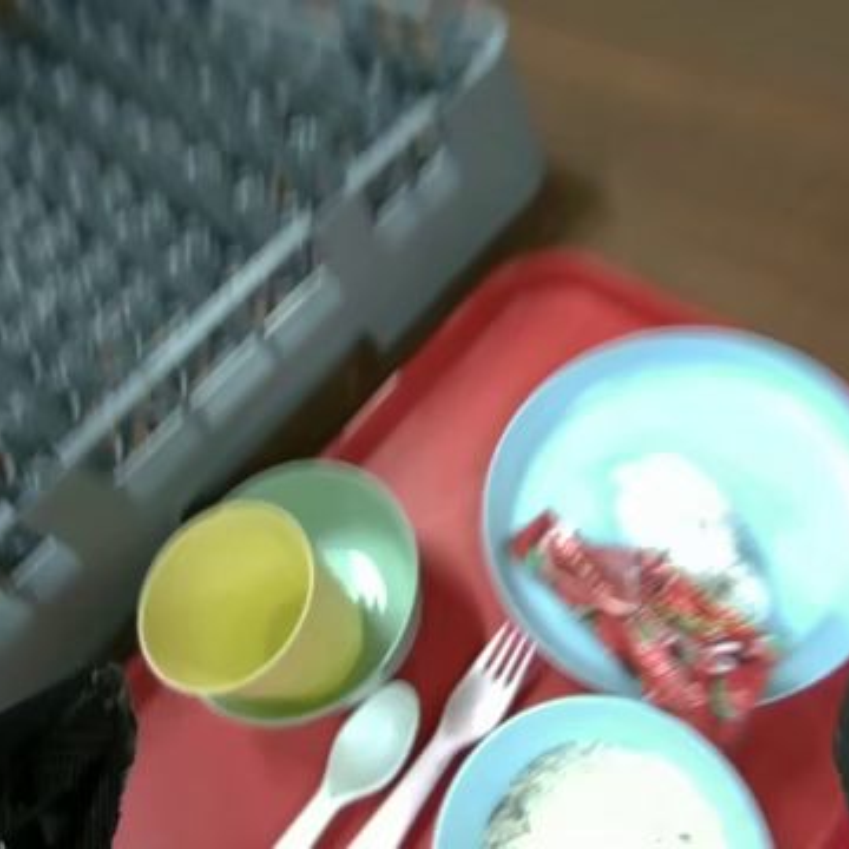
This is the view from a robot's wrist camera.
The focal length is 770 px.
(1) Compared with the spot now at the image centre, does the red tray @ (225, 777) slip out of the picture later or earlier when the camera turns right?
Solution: earlier
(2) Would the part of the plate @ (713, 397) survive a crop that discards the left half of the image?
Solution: yes
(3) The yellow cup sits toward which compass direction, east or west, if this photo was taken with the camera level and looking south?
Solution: east
